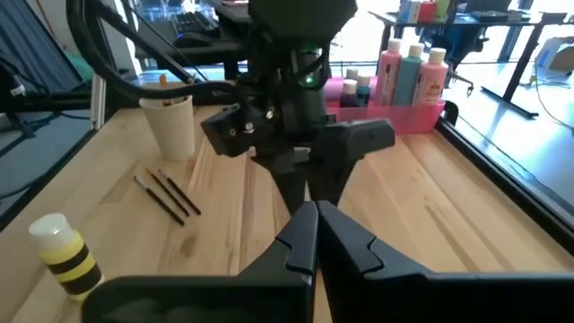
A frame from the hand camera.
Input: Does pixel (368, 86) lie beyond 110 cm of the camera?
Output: nope
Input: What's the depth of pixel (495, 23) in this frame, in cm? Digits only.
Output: 210.2
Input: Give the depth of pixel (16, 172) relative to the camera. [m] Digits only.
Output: 1.895
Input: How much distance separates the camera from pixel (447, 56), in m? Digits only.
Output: 2.698
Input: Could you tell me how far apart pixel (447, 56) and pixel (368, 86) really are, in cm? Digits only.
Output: 258.3
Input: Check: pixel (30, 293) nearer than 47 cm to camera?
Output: yep
